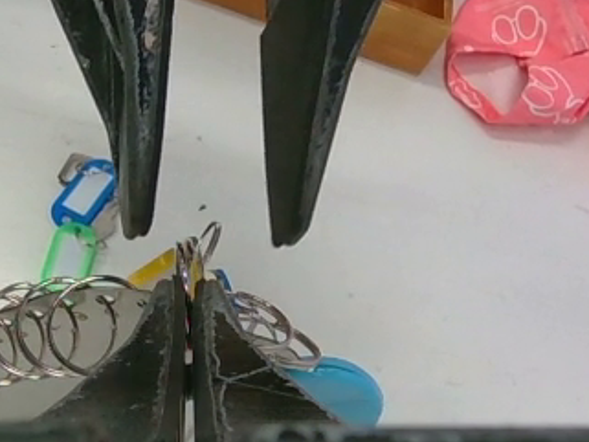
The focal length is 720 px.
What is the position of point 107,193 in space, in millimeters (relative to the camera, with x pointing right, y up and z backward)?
(-100, 15, -373)

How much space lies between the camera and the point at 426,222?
455mm

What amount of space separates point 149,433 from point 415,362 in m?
0.338

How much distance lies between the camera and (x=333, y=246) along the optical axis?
420 mm

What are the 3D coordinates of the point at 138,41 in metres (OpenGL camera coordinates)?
(-0.030, 0.035, -0.137)

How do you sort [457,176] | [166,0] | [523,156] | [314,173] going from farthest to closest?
[523,156], [457,176], [314,173], [166,0]

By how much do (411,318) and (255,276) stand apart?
0.302ft

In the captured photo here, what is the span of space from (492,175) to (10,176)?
0.313 m

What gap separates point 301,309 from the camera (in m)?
0.389

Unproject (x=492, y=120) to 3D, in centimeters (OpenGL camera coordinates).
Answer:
(13.6, 7.0, -51.8)

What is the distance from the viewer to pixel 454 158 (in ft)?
1.624

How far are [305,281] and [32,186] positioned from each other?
0.157m

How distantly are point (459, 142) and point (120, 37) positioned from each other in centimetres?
38.9

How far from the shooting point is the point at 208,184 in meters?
0.411

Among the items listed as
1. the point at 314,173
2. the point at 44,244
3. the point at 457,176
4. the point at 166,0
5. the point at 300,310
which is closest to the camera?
the point at 166,0

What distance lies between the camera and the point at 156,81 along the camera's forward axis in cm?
14.2

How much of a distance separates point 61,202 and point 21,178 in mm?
28

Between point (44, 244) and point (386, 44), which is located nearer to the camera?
point (44, 244)

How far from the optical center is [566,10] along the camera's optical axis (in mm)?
579

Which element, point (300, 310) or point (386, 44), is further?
point (386, 44)

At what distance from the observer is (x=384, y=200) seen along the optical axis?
0.452m

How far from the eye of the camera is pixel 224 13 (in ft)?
1.621

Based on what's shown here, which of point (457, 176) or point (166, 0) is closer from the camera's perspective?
point (166, 0)
